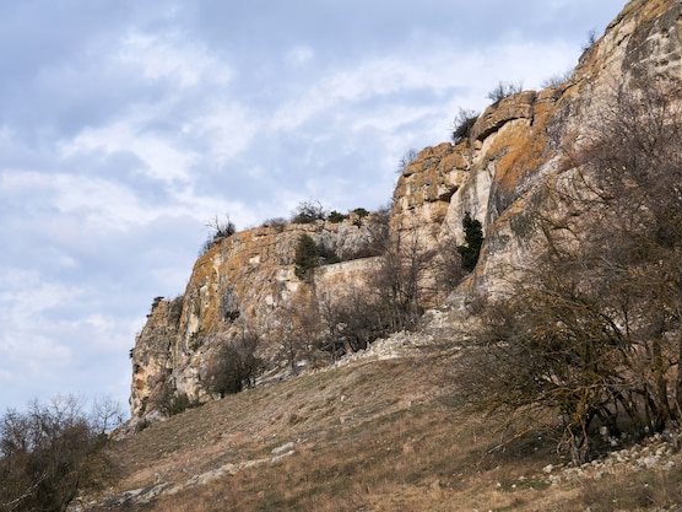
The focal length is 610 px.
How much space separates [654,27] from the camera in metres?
33.6

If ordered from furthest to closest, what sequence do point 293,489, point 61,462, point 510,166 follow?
1. point 510,166
2. point 61,462
3. point 293,489

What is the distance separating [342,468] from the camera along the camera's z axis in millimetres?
18976

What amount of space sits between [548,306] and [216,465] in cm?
1783

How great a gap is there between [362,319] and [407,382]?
23119 millimetres

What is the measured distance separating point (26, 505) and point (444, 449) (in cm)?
1476

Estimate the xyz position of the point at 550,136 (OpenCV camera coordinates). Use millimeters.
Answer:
(13134, -7479, 38829)

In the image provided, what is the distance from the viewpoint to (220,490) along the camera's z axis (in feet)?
67.6

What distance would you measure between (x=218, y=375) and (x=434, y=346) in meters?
41.7

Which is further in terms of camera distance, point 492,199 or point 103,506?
point 492,199

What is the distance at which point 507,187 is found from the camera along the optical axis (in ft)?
136

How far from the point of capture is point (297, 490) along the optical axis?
1771 centimetres

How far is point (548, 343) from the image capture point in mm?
12598

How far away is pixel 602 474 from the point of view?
1123cm

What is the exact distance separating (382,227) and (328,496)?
197ft

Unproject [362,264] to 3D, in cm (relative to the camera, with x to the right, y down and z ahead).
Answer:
(229, 92, 6564)

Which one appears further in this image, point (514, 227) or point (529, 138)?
point (529, 138)

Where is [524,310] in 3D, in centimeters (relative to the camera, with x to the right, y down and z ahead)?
(394, 116, 1327)

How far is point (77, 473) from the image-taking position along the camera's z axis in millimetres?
22474

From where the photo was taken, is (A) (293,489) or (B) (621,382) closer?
(B) (621,382)

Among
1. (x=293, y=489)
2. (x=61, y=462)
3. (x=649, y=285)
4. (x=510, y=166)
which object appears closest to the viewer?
(x=649, y=285)

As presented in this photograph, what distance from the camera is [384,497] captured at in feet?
47.3

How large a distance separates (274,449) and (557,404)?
15486 mm
